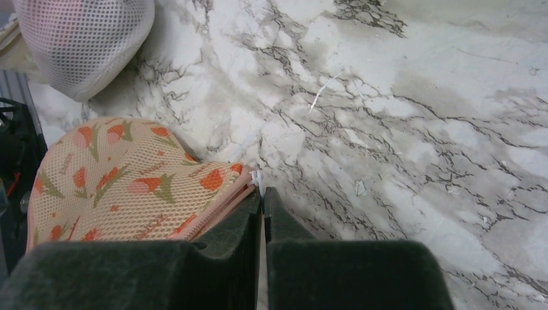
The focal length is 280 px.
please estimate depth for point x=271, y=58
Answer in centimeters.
It's roughly 25.3 cm from the lens.
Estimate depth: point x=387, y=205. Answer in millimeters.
Point x=387, y=205 sits about 184 mm away.
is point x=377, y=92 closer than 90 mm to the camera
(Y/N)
N
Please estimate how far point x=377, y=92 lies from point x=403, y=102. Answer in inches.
I'd say 0.8 in.
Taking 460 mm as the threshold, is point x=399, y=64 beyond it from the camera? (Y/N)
N
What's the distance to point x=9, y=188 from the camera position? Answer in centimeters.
Somewhere near 39.9 cm.
